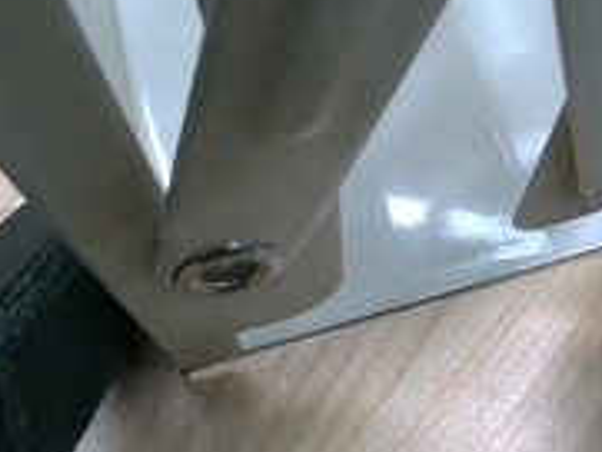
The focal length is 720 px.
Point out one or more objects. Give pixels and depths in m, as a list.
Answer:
- bracket (314,91): 0.049 m

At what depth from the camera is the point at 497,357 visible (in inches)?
3.80

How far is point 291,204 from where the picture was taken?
0.194 ft

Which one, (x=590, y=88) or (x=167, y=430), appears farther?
(x=167, y=430)

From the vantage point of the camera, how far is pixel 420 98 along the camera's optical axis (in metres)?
0.115

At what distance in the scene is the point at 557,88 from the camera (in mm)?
115

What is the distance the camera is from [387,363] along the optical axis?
0.097 meters

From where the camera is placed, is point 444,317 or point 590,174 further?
point 444,317

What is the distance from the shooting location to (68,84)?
0.050 m

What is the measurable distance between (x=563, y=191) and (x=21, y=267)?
55mm

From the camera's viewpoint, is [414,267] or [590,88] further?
[414,267]

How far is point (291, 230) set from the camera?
0.205 ft

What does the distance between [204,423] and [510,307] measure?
0.045 m

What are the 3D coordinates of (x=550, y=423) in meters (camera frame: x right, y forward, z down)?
(0.033, 0.092, 0.026)

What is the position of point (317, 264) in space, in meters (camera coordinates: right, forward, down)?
(0.002, 0.074, 0.004)

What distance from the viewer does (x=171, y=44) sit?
0.114m

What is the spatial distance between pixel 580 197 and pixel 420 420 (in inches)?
1.49
